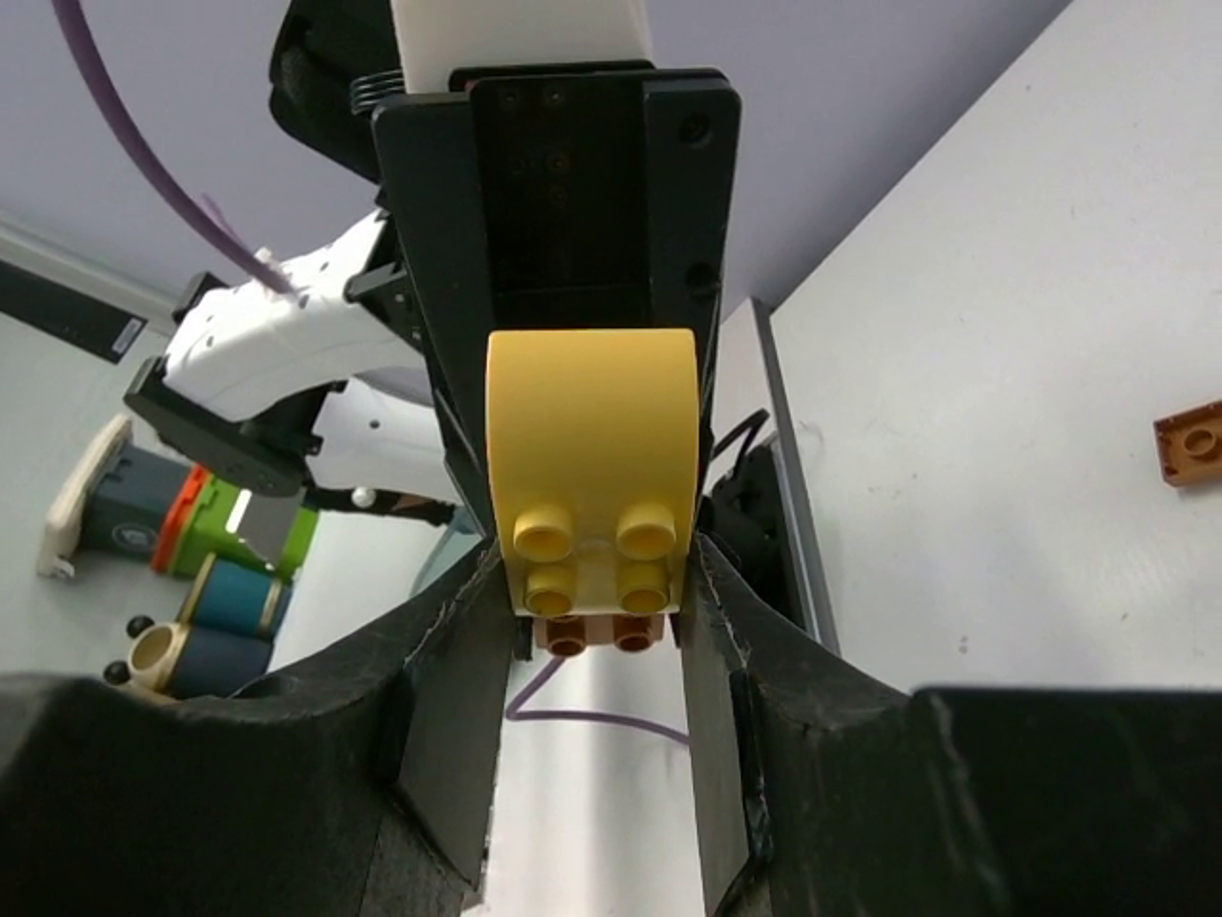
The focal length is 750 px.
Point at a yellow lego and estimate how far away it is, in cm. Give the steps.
Pixel: (592, 409)
Endpoints: (491, 490), (694, 490)
Size in the image = 694 - 491 = 203 px
True size ≈ 3.2 cm
Depth = focal length * true size / size in the image = 750 * 3.2 / 203 = 11.8 cm
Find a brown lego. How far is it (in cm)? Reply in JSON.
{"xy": [1190, 438], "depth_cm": 33.0}
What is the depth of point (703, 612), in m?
0.101
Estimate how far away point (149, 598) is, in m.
2.276
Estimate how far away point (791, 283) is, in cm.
74.1
